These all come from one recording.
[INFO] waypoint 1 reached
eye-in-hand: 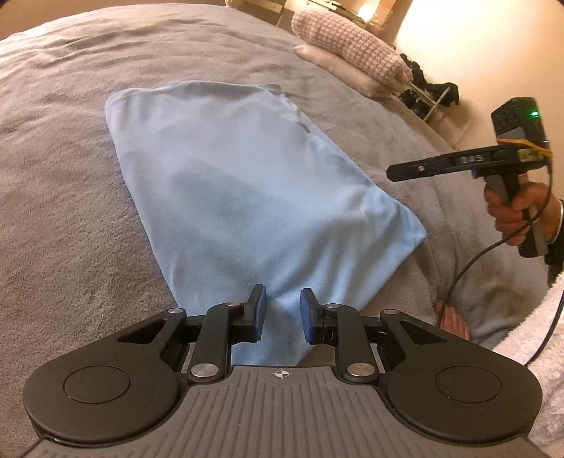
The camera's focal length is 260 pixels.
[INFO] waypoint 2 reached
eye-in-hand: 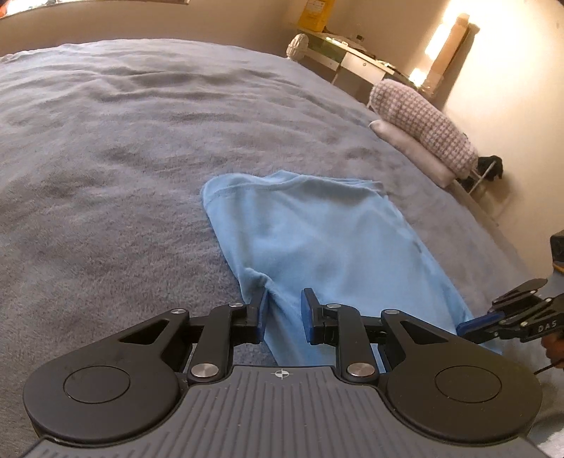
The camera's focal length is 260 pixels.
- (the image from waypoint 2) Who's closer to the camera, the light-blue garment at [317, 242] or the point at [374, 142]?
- The light-blue garment at [317, 242] is nearer the lens.
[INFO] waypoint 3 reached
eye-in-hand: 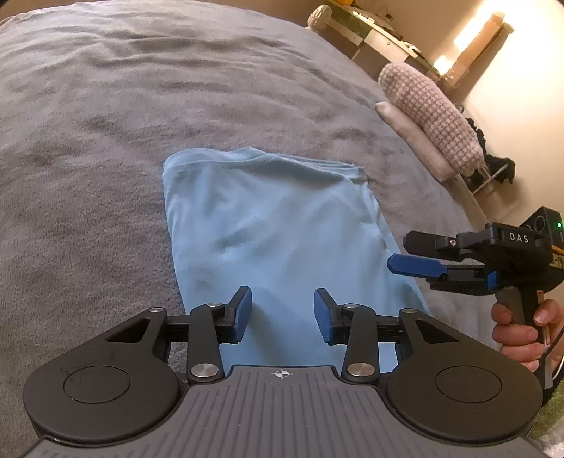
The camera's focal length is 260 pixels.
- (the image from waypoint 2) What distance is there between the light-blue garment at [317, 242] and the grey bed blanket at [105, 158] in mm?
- Best guess: 198 millimetres.
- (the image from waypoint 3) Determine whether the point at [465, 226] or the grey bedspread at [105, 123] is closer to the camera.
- the grey bedspread at [105, 123]
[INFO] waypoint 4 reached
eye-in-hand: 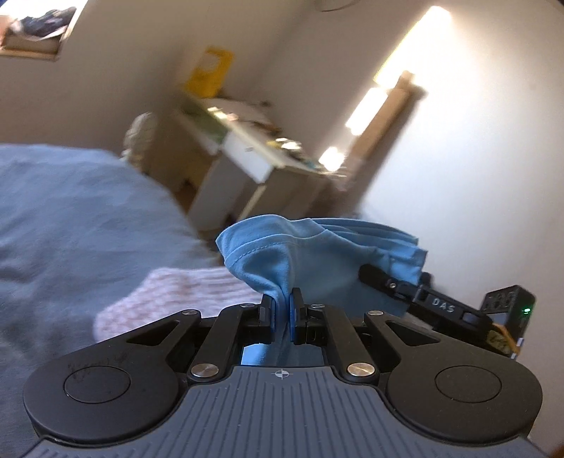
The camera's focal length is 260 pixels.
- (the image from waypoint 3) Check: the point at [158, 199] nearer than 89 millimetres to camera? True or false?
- False.
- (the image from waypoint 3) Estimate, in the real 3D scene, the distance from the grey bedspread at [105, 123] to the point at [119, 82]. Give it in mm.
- 86 millimetres or so.
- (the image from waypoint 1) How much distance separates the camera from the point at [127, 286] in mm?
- It's about 134 millimetres away.
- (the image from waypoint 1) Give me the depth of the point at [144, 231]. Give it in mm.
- The point at [144, 231] sits about 159 millimetres away.
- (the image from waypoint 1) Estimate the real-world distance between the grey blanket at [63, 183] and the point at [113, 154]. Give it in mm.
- 51 millimetres
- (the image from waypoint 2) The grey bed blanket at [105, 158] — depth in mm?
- I'd say 185 millimetres.
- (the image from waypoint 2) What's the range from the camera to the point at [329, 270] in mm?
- That's 186 millimetres.
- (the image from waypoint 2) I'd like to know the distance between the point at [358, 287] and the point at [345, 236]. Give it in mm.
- 56 millimetres or so.
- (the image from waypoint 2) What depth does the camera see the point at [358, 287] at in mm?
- 182 millimetres from the camera.
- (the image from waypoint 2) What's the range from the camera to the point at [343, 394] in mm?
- Close to 53 millimetres.
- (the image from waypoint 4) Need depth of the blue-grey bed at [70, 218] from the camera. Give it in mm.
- 368 millimetres or so.
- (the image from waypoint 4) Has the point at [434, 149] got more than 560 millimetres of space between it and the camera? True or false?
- True.
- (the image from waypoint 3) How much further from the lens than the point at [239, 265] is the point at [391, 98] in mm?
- The point at [391, 98] sits 331 millimetres further back.
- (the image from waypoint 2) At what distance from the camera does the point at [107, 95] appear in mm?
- 256 millimetres, roughly.
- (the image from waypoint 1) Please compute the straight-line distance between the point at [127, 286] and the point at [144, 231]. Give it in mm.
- ~41 millimetres
